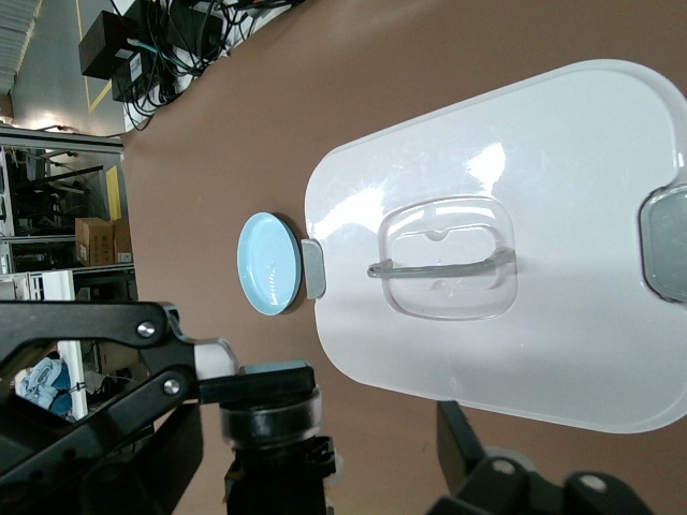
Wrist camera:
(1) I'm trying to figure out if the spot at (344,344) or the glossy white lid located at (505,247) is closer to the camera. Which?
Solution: The spot at (344,344) and the glossy white lid located at (505,247) differ in depth, and the closer of them is the glossy white lid located at (505,247).
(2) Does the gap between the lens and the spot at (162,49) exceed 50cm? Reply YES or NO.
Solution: YES
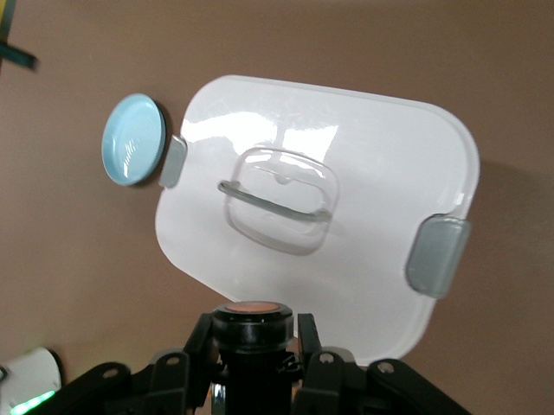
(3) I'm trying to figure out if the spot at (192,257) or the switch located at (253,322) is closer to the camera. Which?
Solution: The spot at (192,257) and the switch located at (253,322) differ in depth, and the closer of them is the switch located at (253,322).
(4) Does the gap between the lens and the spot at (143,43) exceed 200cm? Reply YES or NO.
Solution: NO
